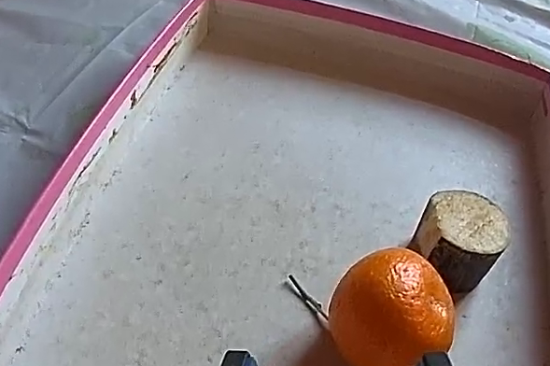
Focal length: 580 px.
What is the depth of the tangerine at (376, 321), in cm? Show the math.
Actual size ~ 3.7 cm
Edge pixels: (338, 348), (441, 279)
Size in pixels = sqrt((441 - 338)**2 + (348 - 279)**2) = 124 px
Distance = focal length * actual size / size in pixels = 580 * 3.7 / 124 = 17.3 cm
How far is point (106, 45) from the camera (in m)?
0.280
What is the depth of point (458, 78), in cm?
28.5
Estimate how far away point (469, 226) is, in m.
0.200
